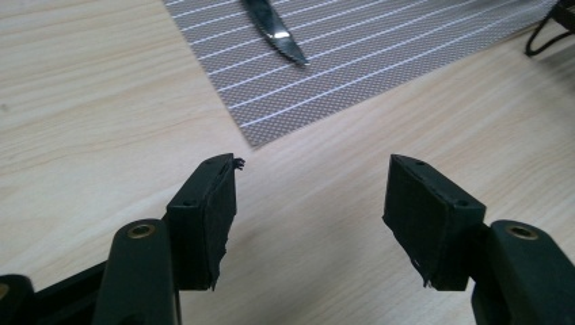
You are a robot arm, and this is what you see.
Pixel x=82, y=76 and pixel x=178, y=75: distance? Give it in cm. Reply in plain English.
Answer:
Going straight from pixel x=82, y=76 to pixel x=178, y=75 covers 4.7 centimetres.
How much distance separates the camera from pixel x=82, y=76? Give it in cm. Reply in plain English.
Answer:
From the lens, pixel x=82, y=76 is about 14.7 centimetres away.
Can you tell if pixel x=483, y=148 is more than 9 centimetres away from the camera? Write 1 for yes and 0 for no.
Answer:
1
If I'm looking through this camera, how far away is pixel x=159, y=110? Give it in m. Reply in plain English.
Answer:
In camera coordinates, pixel x=159, y=110 has a depth of 0.141 metres.
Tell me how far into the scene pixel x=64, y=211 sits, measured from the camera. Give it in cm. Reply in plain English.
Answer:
Pixel x=64, y=211 sits 11.5 centimetres from the camera.
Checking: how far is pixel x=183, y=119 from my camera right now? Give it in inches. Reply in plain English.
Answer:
Relative to the camera, pixel x=183, y=119 sits at a depth of 5.5 inches.
